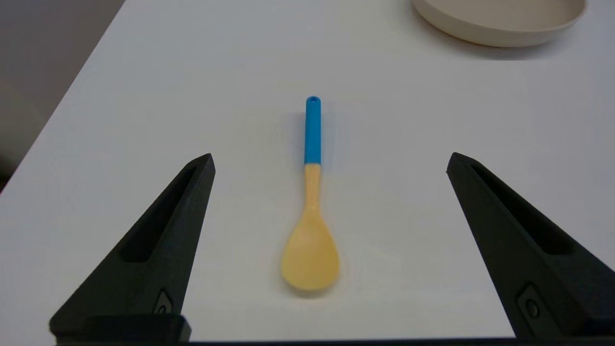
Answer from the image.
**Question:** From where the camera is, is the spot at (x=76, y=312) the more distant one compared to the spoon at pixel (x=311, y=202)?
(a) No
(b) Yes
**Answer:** a

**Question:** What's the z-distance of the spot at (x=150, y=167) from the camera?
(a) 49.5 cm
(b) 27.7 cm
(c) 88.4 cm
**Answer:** b

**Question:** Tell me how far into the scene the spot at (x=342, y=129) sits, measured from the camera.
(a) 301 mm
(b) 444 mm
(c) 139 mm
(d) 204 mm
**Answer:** a

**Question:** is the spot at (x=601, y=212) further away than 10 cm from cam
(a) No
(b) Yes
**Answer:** b

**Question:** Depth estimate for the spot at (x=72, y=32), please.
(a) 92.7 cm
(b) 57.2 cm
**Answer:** b

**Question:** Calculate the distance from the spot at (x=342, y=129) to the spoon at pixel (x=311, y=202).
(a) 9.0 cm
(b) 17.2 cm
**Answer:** a

